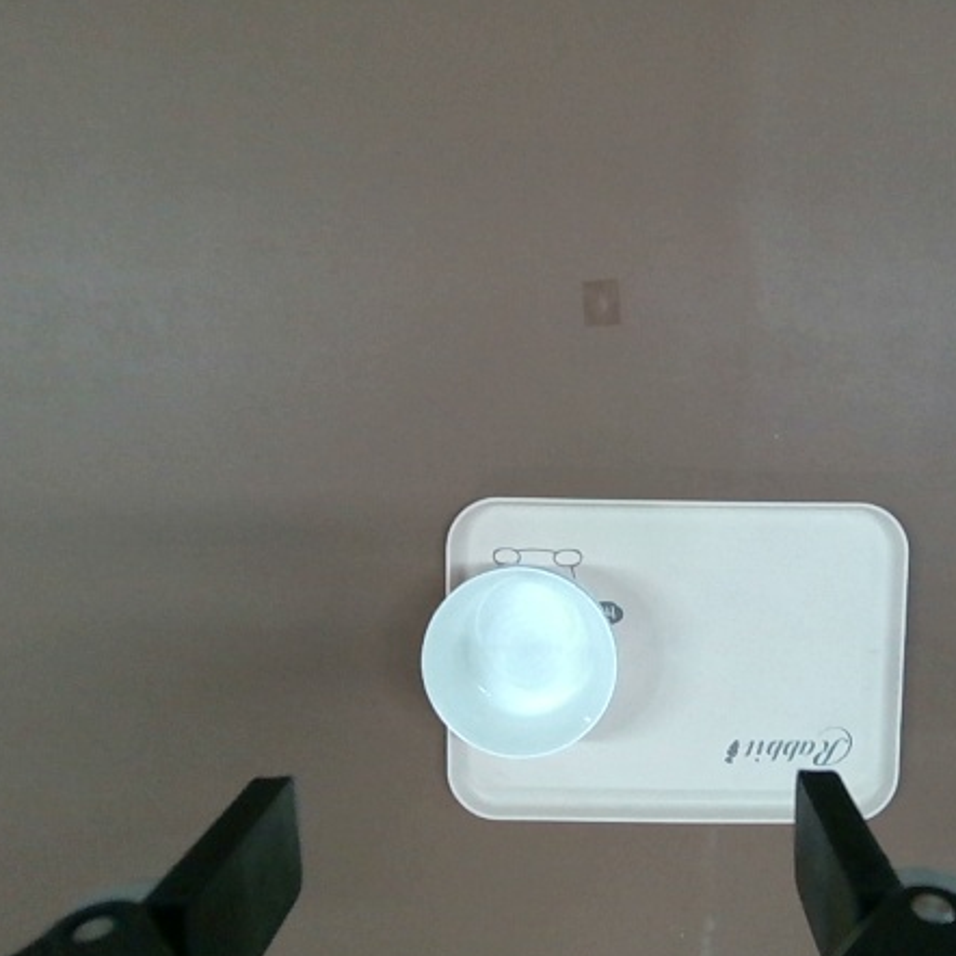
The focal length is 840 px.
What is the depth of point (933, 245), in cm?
54.6
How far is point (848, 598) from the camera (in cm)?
56.2
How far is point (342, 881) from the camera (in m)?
0.58
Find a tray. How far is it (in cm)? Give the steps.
Location: (758, 613)
Edges: (672, 820), (678, 502)
Apparent size = sqrt((678 - 672)^2 + (820 - 502)^2) = 318 px
True size: about 21.8 cm
Depth = focal length * true size / apparent size = 840 * 21.8 / 318 = 57.6 cm
